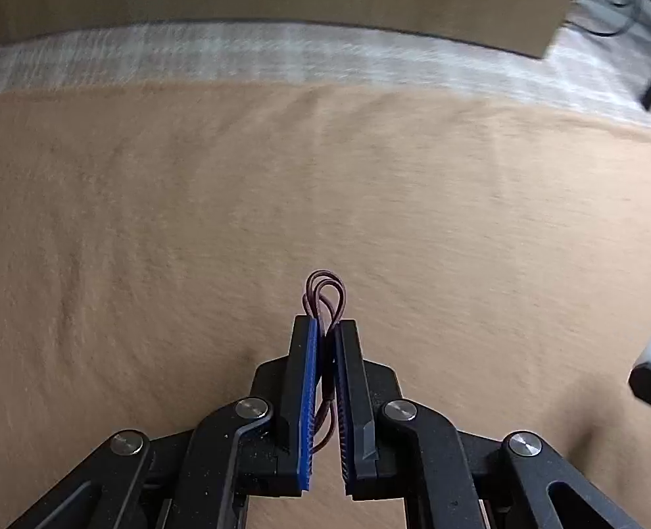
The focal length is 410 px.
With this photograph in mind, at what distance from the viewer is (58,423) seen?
13.7 cm

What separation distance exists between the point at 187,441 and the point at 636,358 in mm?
226

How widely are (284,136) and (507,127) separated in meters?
0.126

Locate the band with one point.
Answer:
(325, 293)

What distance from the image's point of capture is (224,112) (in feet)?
0.612

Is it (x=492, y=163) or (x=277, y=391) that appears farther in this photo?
(x=492, y=163)

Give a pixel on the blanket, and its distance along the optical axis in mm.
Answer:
(125, 235), 164 mm

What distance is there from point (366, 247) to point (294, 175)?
0.046 m

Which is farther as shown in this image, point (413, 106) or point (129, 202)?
point (413, 106)

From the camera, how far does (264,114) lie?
0.189m

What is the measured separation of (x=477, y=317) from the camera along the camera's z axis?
172 millimetres

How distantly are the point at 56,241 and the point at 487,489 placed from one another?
18.8 centimetres

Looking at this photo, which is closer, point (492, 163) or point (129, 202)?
point (129, 202)

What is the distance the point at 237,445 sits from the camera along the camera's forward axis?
2.77 inches

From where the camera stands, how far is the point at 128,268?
6.30 inches

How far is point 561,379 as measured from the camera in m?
0.168

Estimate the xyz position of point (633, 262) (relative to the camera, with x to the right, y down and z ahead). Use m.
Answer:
(0.182, 0.005, 0.191)

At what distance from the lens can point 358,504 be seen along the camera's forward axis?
144 mm

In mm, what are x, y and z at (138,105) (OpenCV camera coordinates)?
(-97, -80, 182)
